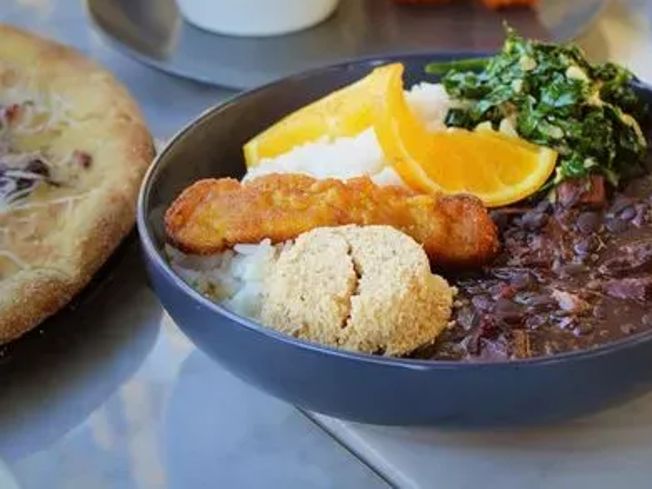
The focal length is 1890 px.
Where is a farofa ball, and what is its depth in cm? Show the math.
Location: (357, 291)
Opposite edges: (265, 281), (451, 301)
Size in the image = sqrt((451 - 265)^2 + (301 - 281)^2) = 187 px
Actual size ≈ 6.6 cm
Distance = focal length * actual size / size in the image = 1890 * 6.6 / 187 = 66.7 cm
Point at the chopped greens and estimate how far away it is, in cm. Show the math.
Location: (554, 104)
Opposite edges: (431, 65), (646, 139)
Size in the image = sqrt((646 - 431)^2 + (139 - 65)^2) = 227 px
Actual size ≈ 9.5 cm
Distance = focal length * actual size / size in the image = 1890 * 9.5 / 227 = 79.1 cm
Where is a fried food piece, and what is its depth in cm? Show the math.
Location: (326, 207)
Opposite edges: (169, 207), (496, 227)
Size in the image = sqrt((496 - 169)^2 + (227 - 207)^2) = 328 px
Actual size ≈ 12.3 cm
Distance = focal length * actual size / size in the image = 1890 * 12.3 / 328 = 70.9 cm
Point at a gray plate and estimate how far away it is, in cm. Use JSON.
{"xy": [352, 24], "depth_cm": 97.5}
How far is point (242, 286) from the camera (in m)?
0.696
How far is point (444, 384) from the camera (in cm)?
63.3
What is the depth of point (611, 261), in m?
0.708
